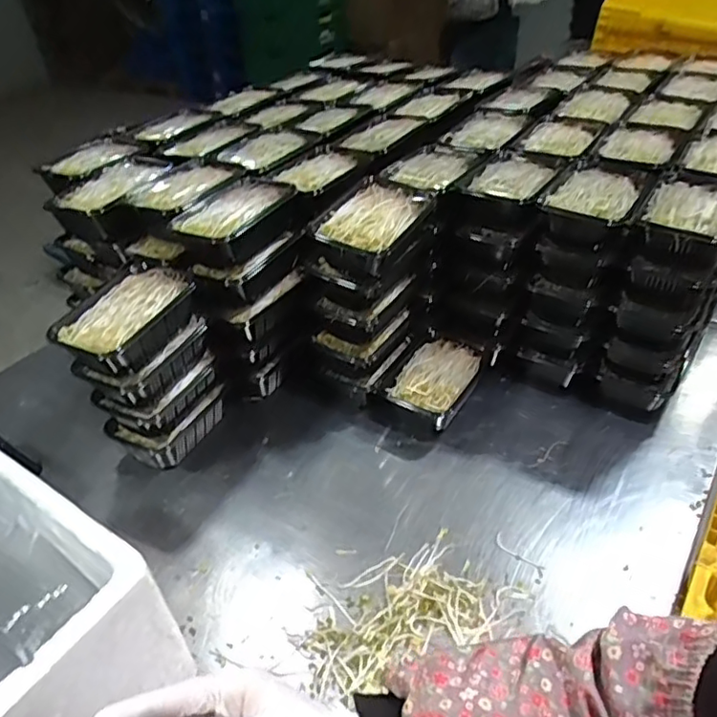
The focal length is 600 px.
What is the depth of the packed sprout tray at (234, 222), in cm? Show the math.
Edge pixels: (188, 252), (294, 190)
True span ≈ 18.1 cm
Apparent span = √((294 − 188)² + (252 − 190)²) = 123 px
Distance from the camera = focal length × true span ÷ apparent span = 600 × 18.1 ÷ 123 = 88.3 cm
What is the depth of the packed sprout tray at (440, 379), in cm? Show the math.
Edge pixels: (460, 341), (411, 412)
True span ≈ 14.1 cm
Apparent span = √((460 − 411)² + (412 − 341)²) = 86 px
Distance from the camera = focal length × true span ÷ apparent span = 600 × 14.1 ÷ 86 = 98.4 cm
